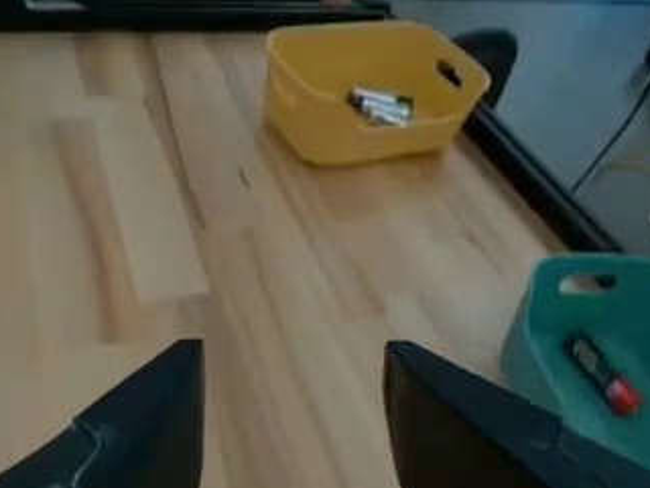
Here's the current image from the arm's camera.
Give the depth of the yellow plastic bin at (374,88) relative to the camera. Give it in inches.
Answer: 21.9
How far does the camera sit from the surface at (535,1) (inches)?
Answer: 133.8
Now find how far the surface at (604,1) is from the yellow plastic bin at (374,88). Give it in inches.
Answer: 138.4
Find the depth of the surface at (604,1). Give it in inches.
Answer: 141.9
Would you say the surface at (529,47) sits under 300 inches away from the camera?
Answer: yep
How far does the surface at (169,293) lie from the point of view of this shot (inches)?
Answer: 14.0
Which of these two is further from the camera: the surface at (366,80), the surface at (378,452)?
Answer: surface at (366,80)
